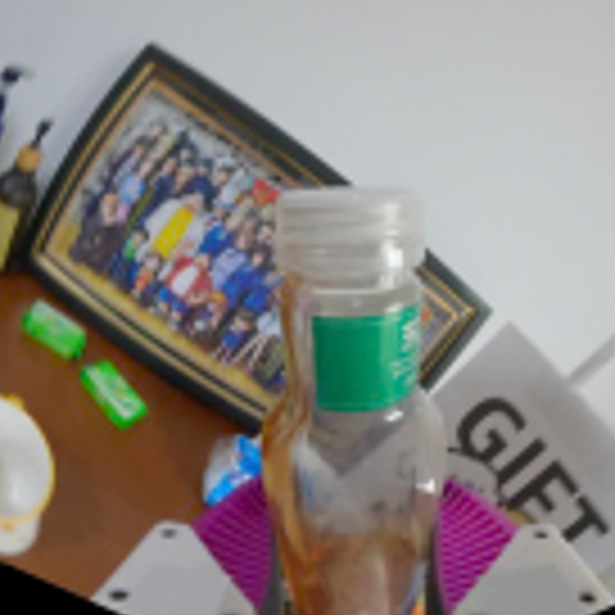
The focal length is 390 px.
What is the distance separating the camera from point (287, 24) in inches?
17.06

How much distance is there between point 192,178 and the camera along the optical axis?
1.506 feet

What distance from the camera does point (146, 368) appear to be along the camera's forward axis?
500 mm

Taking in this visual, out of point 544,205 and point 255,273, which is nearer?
point 255,273

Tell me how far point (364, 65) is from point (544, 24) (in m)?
0.337

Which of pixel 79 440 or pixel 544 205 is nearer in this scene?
pixel 79 440

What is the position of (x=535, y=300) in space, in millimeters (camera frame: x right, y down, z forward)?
(383, -14, 590)

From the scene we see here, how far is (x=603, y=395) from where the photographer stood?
2.179 ft

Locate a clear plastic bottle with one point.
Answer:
(350,449)

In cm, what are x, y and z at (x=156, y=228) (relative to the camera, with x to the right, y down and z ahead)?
(-19.3, -9.9, 46.6)

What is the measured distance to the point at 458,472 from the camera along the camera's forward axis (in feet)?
1.280

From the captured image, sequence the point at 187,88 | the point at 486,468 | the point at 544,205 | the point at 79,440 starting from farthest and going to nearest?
1. the point at 544,205
2. the point at 187,88
3. the point at 486,468
4. the point at 79,440

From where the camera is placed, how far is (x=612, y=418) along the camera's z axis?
691 mm

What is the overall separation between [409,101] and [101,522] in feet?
1.996

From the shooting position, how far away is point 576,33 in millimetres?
429

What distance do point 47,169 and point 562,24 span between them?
0.865 m

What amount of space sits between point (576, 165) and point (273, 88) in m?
0.493

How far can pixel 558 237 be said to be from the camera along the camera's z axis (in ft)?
1.813
